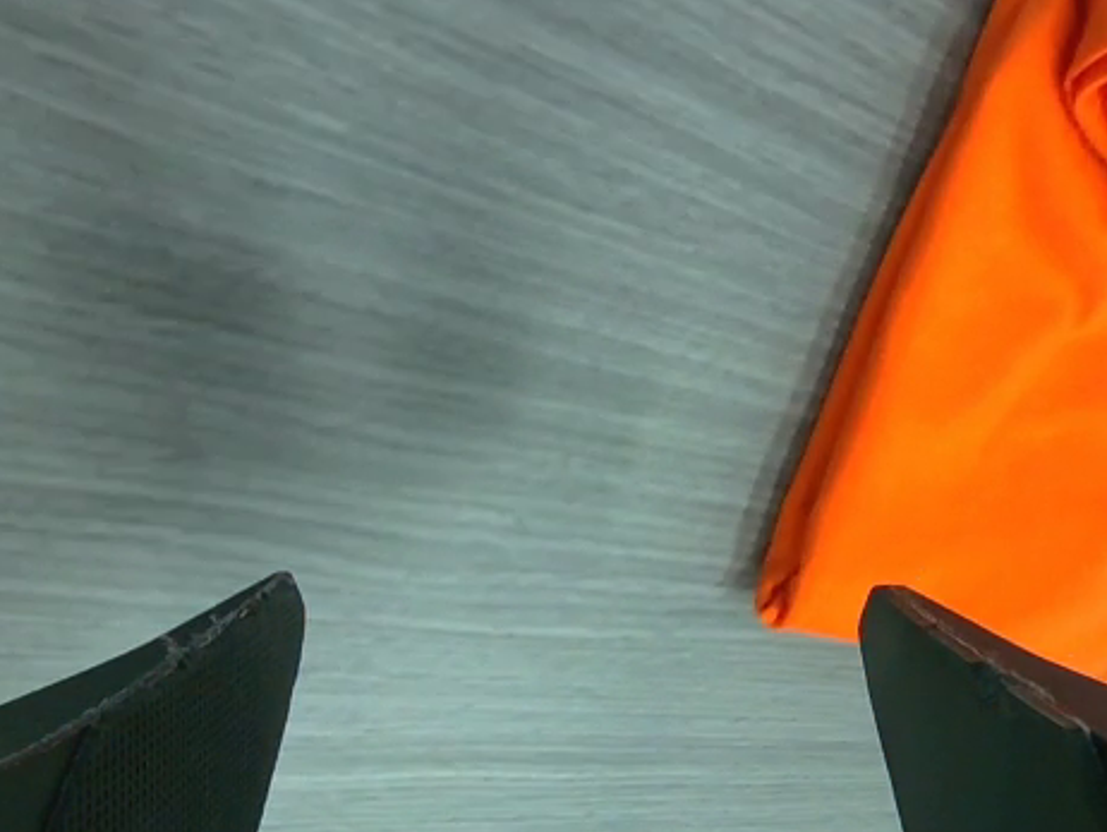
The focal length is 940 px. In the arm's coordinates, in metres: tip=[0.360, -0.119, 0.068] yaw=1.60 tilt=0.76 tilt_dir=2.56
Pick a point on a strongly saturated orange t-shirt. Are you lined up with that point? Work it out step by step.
Strongly saturated orange t-shirt: at (1101, 387)
Where the gripper would land if it went straight down: (465, 514)
Gap right in the image: about 0.177 m
Gap up in the image: about 0.016 m
Image right, in the arm's axes = (cos(yaw), sin(yaw)) = (cos(1.60), sin(1.60)) = (-0.029, 1.000)
Image up, in the arm's axes = (-sin(yaw), cos(yaw)) = (-1.000, -0.029)
Move = gap right * image right + gap up * image up = 0.177 * (-0.029, 1.000) + 0.016 * (-1.000, -0.029) = (-0.021, 0.177) m
Target = tip + move = (0.360, -0.119) + (-0.021, 0.177) = (0.339, 0.058) m
Length of the move = sqrt((-0.021)^2 + 0.177^2) = 0.178 m
Lined up (within 0.02 m)? 0.178 >= 0.02, so no
